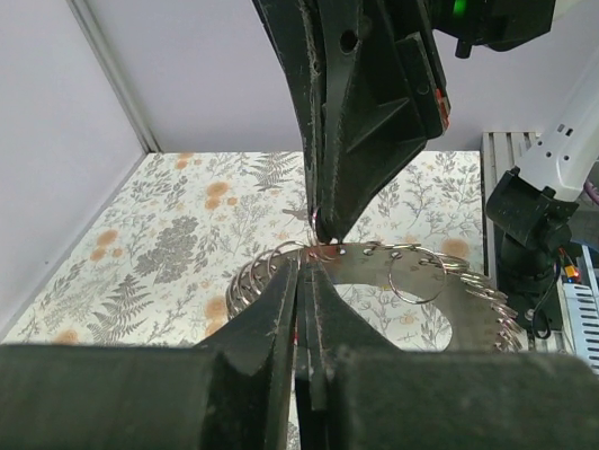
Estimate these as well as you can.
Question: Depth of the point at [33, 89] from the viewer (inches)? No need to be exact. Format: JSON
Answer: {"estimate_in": 30}

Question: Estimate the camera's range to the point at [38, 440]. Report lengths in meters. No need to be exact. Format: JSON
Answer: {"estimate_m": 0.03}

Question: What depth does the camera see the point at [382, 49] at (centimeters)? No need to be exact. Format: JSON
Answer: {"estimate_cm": 19}

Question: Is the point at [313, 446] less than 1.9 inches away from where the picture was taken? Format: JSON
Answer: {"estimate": false}

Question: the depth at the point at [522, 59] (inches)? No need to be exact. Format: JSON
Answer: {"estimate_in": 28}

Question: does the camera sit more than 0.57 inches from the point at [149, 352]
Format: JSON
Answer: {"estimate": true}

